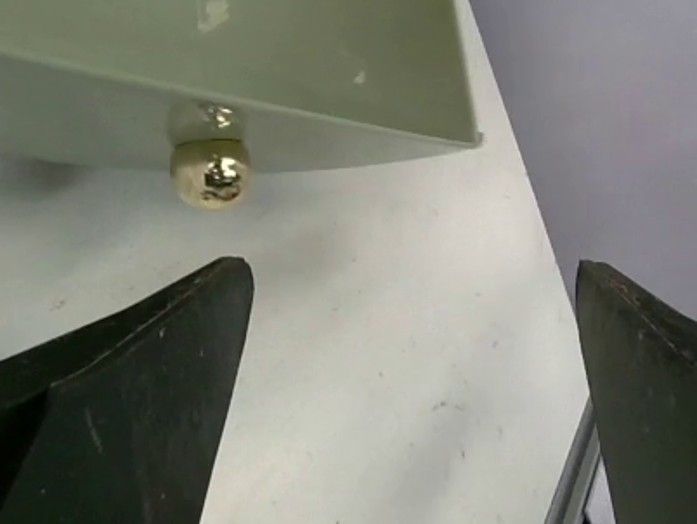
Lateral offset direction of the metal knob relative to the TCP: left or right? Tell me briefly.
Left, that's it.
